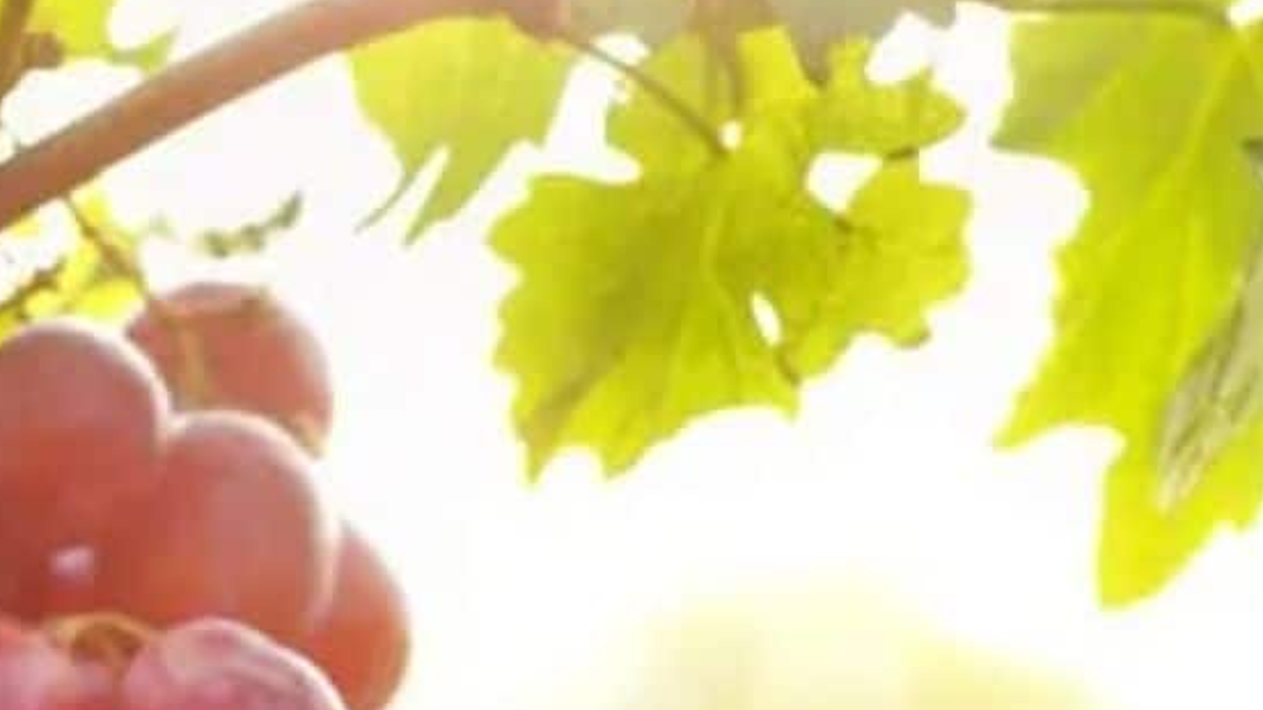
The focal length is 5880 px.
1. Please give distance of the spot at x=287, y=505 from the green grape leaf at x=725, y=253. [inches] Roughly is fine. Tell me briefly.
Just about 2 in.
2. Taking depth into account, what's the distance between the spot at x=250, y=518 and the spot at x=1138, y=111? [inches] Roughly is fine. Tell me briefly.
4 in
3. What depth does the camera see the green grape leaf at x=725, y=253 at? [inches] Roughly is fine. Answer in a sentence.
It's 22 in away.
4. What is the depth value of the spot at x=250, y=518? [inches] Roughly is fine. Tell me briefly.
Estimated at 21 in.
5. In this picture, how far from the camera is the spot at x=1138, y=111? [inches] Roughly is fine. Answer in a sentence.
That's 22 in.
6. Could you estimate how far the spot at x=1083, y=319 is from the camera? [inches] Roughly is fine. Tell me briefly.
Roughly 22 in from the viewpoint.
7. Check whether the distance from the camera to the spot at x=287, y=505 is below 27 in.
Yes
